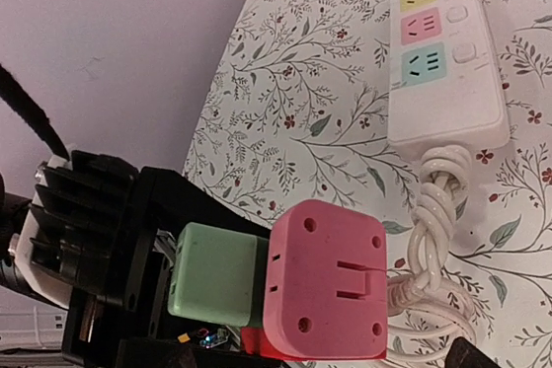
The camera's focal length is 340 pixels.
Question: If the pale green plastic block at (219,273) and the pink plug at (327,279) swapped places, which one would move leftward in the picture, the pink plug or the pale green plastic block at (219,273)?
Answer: The pink plug.

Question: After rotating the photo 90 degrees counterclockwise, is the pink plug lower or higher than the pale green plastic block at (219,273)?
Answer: Higher.

